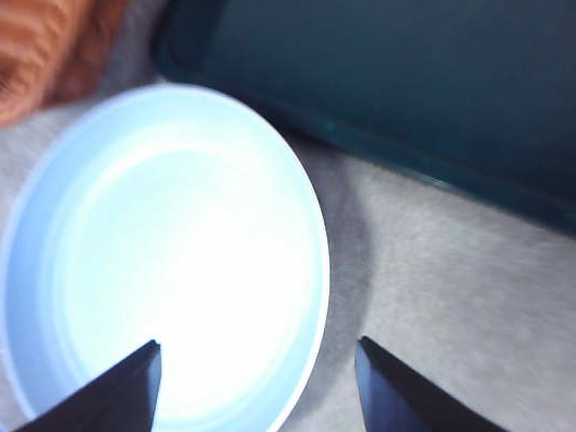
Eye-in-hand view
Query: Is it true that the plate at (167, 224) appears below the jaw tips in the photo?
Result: No.
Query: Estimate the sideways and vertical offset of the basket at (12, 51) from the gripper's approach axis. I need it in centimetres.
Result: Move the gripper 17.1 centimetres left and 6.8 centimetres up.
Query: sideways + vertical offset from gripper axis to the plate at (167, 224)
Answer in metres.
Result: Aligning the claw with the plate at (167, 224) in the gripper frame takes 0.051 metres left and 0.021 metres down.
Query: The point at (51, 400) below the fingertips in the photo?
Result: Yes.
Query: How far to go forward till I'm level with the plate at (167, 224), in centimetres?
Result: Around 15.5 centimetres forward.
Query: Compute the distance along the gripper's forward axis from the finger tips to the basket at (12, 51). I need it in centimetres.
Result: About 26.3 centimetres, forward only.
